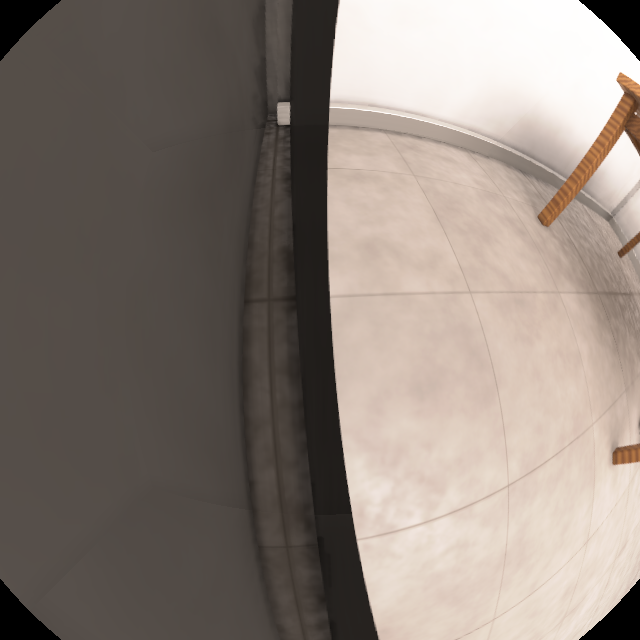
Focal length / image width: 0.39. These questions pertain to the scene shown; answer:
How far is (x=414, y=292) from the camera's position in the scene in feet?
1.61

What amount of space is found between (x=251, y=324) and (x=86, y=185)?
0.38 meters

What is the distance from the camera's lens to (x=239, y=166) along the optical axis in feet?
1.30

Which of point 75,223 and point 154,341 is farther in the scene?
point 154,341

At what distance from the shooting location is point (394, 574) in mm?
262

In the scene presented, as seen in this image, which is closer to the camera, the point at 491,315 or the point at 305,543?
the point at 305,543

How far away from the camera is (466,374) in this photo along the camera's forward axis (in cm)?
42.6

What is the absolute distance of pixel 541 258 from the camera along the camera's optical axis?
0.60 metres

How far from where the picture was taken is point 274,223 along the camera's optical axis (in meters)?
0.54

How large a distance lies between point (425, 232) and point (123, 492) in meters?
0.69

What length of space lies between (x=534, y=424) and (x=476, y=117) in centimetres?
131.0

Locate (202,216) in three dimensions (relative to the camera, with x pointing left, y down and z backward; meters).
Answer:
(0.127, -0.112, -0.232)

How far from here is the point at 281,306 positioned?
458 millimetres

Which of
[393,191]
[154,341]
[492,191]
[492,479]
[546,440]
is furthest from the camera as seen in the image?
[492,191]

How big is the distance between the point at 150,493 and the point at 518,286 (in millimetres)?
812

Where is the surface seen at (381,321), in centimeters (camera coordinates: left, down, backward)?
(-11.6, 0.3, -46.0)

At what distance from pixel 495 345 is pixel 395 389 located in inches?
10.71

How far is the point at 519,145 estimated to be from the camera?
0.83 meters

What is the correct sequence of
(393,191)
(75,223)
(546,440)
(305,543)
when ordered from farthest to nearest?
1. (393,191)
2. (546,440)
3. (305,543)
4. (75,223)

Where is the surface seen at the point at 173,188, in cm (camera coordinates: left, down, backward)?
(12.0, -10.8, -15.8)

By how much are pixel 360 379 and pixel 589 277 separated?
3.932 feet

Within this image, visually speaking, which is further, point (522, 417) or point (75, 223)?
point (522, 417)

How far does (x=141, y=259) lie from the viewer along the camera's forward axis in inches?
4.91
